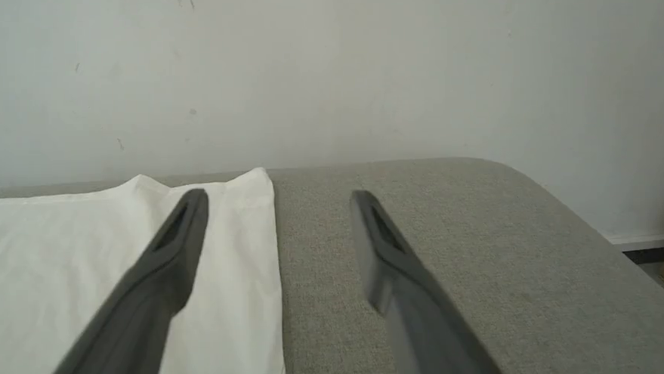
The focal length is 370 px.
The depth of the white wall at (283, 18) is 48.6 cm.
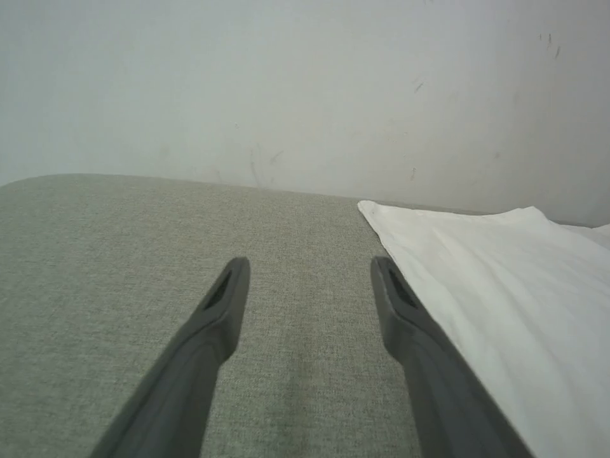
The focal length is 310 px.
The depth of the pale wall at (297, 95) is 44.5 cm.
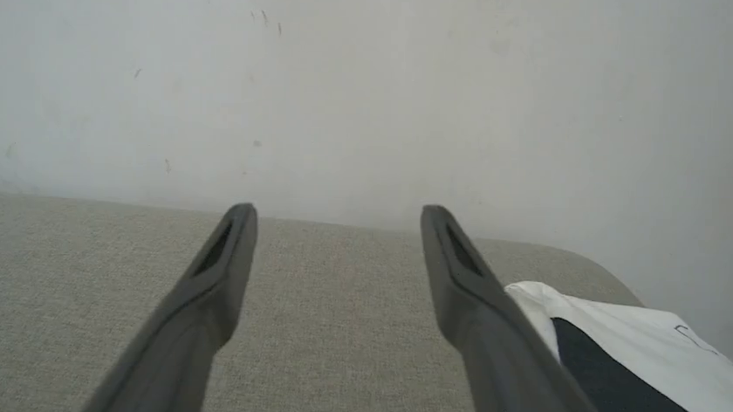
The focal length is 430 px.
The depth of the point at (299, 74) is 52.0 cm.
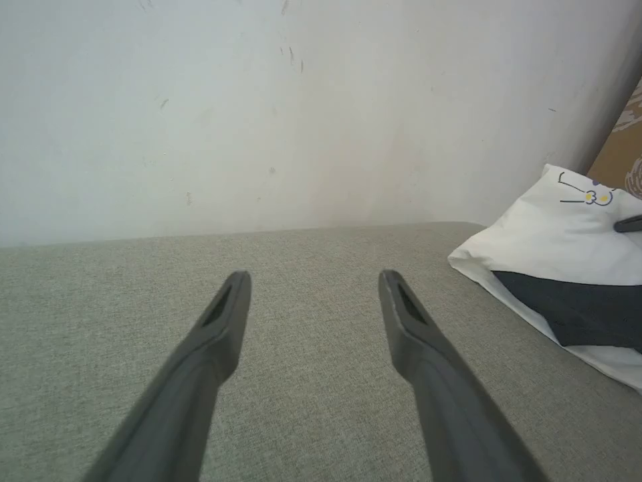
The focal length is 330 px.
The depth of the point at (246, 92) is 44.1 cm.
